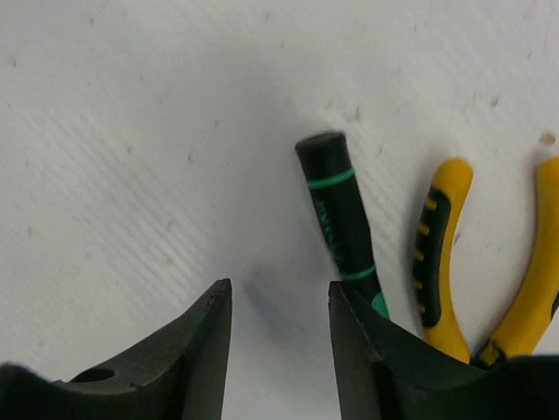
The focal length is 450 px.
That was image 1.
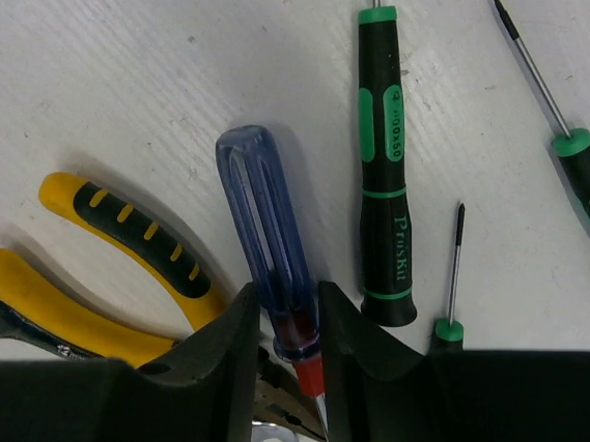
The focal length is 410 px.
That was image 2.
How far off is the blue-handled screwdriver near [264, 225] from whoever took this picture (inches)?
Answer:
Roughly 4.9 inches.
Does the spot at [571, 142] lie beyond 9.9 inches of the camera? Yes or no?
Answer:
No.
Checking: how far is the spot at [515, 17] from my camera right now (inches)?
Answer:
Roughly 4.4 inches.
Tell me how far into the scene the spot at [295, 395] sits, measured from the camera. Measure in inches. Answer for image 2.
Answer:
Roughly 6.5 inches.
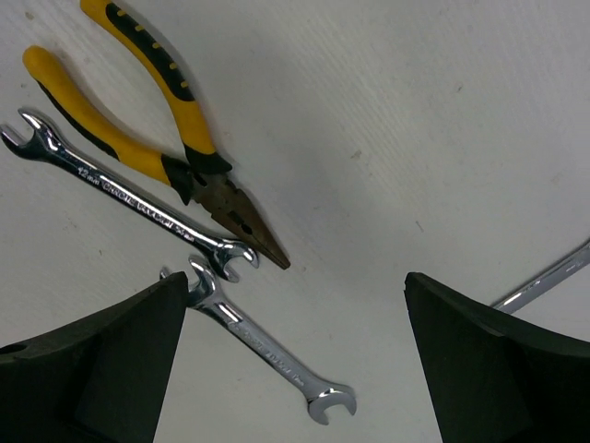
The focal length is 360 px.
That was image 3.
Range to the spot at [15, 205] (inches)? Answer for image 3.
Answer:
Roughly 7.7 inches.
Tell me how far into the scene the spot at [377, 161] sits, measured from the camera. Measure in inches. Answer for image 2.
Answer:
Roughly 4.6 inches.
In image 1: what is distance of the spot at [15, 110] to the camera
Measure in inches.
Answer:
Roughly 5.8 inches.
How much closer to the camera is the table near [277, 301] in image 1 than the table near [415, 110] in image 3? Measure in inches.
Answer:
1.2 inches.
